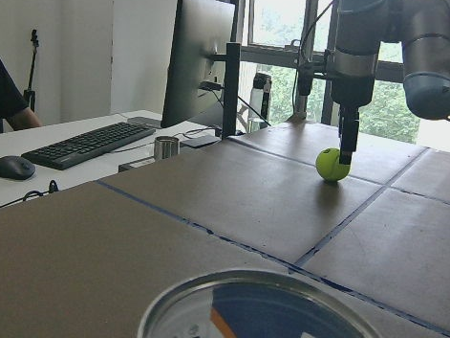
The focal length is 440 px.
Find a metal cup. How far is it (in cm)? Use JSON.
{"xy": [165, 146], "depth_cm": 100.0}
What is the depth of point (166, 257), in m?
0.564
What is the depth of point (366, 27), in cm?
70.4
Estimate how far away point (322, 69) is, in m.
0.785
